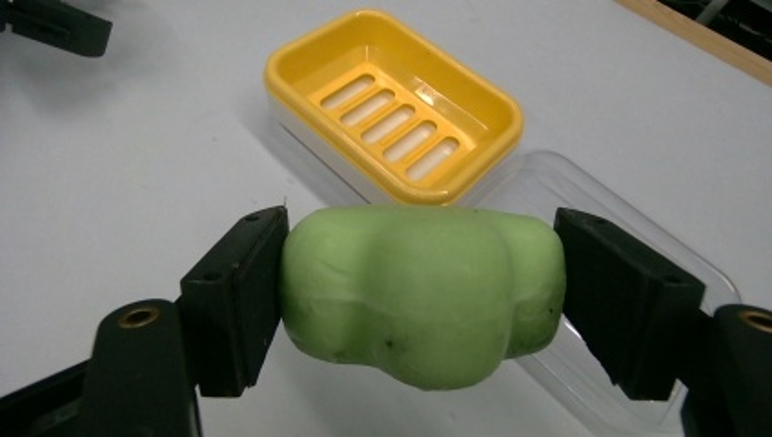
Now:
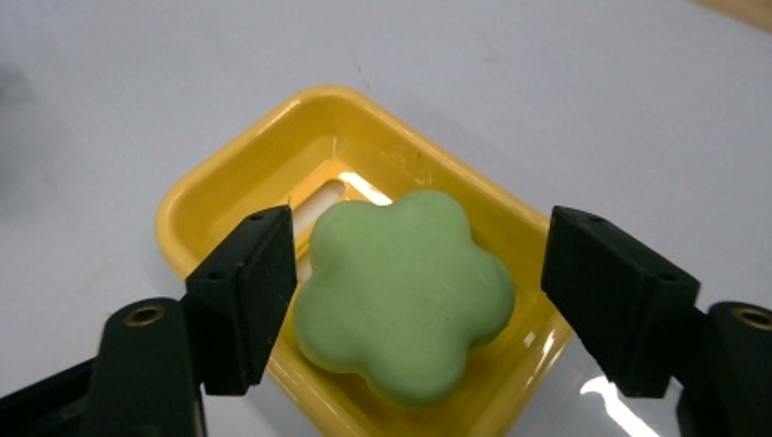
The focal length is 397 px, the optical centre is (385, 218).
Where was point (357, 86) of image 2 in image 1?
hidden
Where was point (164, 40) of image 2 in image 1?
out of view
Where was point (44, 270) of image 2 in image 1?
[166, 110]
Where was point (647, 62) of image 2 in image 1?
[579, 35]
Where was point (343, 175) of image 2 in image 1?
[374, 73]
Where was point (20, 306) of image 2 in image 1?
[153, 128]
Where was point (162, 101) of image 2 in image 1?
[241, 18]
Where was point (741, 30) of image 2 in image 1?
[643, 23]
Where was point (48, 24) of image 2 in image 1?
out of view
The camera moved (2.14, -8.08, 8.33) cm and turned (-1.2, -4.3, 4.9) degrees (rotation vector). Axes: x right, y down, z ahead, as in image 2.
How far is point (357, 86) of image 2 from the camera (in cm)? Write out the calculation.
Match in image 1: hidden, so can't triangulate
Depth by eye ≈ 20.9 cm
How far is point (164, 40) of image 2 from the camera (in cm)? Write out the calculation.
Match in image 1: out of view, so can't triangulate
Depth by eye ≈ 22.9 cm
